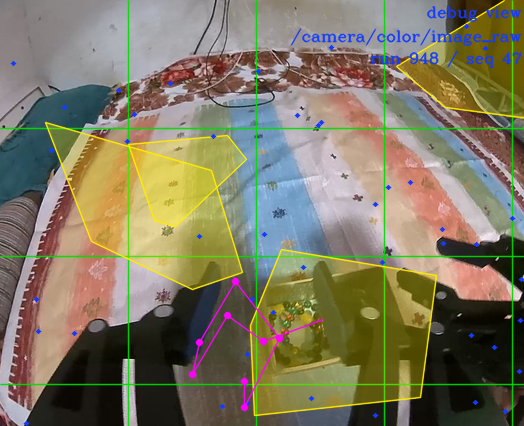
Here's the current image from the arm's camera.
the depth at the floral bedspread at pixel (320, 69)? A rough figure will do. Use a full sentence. From the lens, the floral bedspread at pixel (320, 69) is about 76 centimeters away.
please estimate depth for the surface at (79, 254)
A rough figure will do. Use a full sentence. The distance from the camera to the surface at (79, 254) is 33 centimeters.
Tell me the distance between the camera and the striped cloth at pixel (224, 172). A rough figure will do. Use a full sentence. The image puts the striped cloth at pixel (224, 172) at a depth of 45 centimeters.
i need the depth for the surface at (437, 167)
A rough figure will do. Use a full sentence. From the viewpoint of this photo, the surface at (437, 167) is 44 centimeters away.
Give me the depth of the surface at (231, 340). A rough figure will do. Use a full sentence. The camera sees the surface at (231, 340) at a depth of 25 centimeters.
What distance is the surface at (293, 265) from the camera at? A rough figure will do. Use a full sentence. The surface at (293, 265) lies at roughly 32 centimeters from the camera.
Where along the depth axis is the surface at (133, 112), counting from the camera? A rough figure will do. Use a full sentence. The camera is separated from the surface at (133, 112) by 66 centimeters.
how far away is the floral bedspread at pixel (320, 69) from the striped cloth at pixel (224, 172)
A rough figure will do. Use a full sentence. The straight-line distance between the striped cloth at pixel (224, 172) and the floral bedspread at pixel (320, 69) is 63 centimeters.
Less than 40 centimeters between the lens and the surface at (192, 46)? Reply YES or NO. NO.
